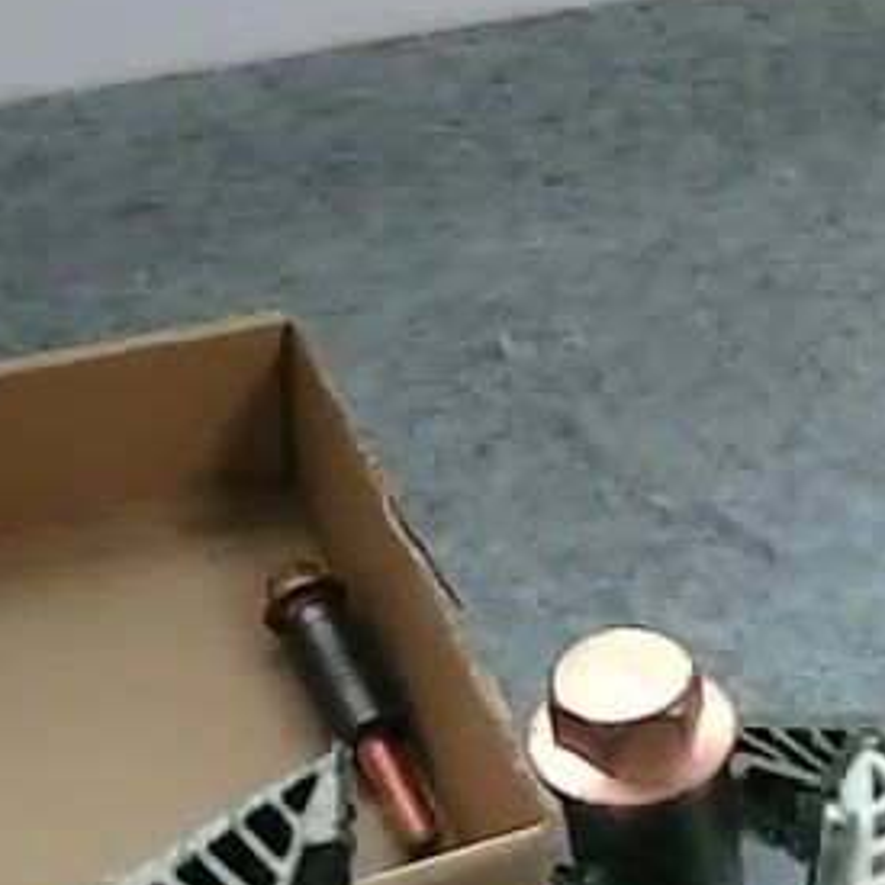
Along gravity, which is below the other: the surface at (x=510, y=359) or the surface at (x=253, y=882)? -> the surface at (x=510, y=359)
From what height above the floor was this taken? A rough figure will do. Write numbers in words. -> two hundred seventy-nine millimetres
